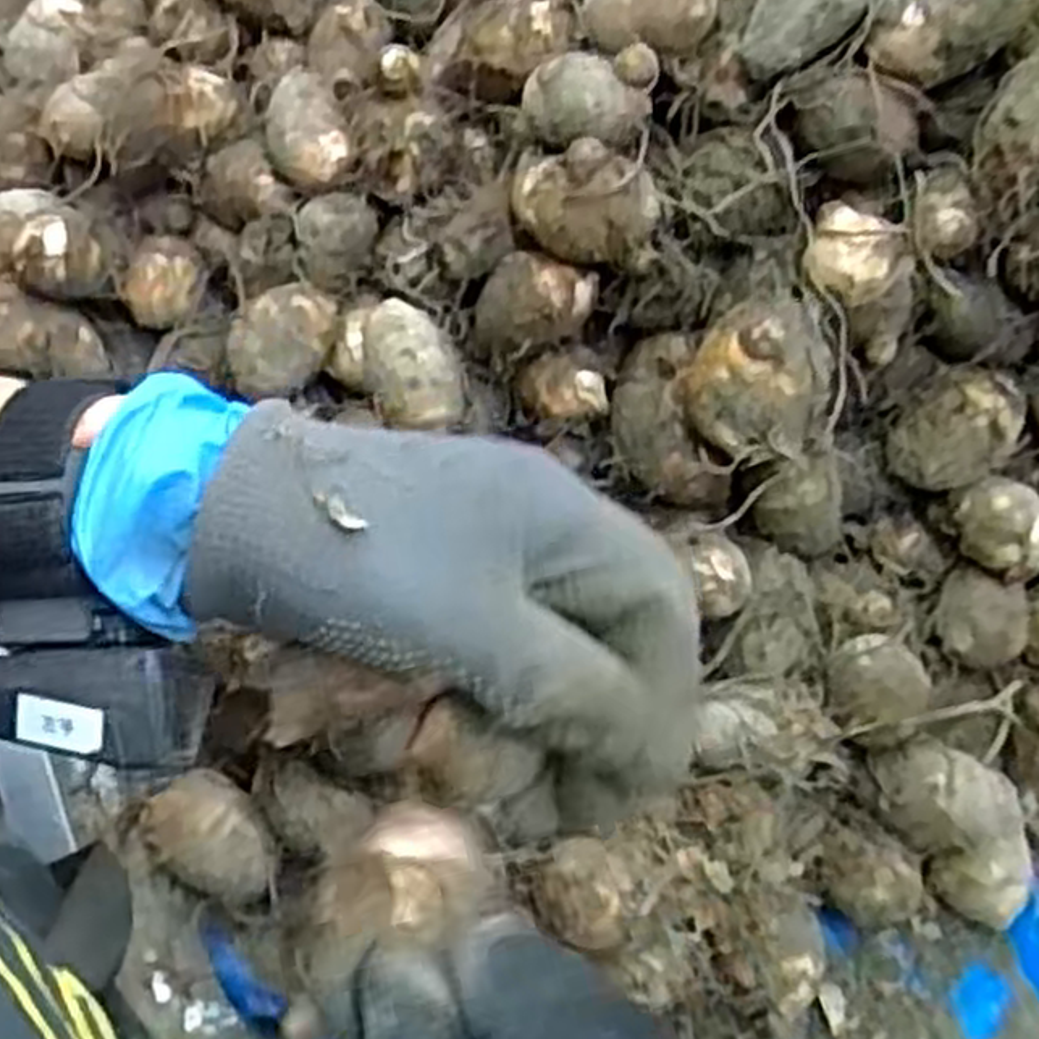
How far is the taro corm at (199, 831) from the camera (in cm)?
42.0
